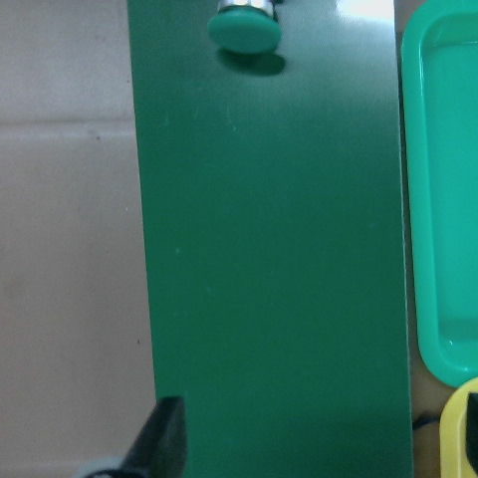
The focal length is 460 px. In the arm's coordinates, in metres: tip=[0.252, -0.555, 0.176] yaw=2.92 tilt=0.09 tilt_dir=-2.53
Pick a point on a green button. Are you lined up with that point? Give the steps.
Green button: pixel (243, 30)
Going straight down, the gripper lands at: (299, 335)
Gap right in the image ≈ -0.030 m
Gap up in the image ≈ 0.168 m
Image right, in the arm's axes = (cos(yaw), sin(yaw)) = (cos(2.92), sin(2.92)) = (-0.976, 0.220)
Image up, in the arm's axes = (-sin(yaw), cos(yaw)) = (-0.220, -0.976)
Move = gap right × image right + gap up × image up = -0.030 × (-0.976, 0.220) + 0.168 × (-0.220, -0.976) = (-0.008, -0.171) m
Target = tip + move = (0.252, -0.555) + (-0.008, -0.171) = (0.244, -0.726) m
Length of the move = √((-0.008)² + (-0.171)²) = 0.171 m
Lined up (within 0.02 m)? 0.171 ≥ 0.02, so no
